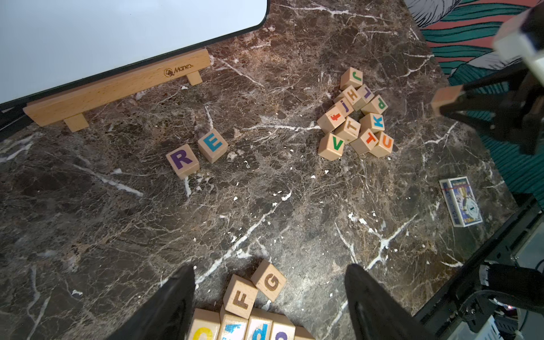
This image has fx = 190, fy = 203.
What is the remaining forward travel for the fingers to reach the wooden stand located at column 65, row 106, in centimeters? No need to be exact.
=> 13
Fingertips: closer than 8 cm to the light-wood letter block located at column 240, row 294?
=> no
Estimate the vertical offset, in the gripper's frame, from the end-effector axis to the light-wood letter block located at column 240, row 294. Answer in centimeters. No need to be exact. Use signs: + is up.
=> -14
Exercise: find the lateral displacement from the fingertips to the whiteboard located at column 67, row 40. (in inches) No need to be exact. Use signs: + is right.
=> -7
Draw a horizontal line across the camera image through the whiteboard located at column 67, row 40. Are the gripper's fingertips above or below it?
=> below
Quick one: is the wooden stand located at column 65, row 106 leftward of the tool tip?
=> yes
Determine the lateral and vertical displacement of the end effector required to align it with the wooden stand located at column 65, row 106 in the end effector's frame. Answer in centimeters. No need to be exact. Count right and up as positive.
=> -20, 5
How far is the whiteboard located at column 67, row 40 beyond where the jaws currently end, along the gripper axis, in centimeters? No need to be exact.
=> 15
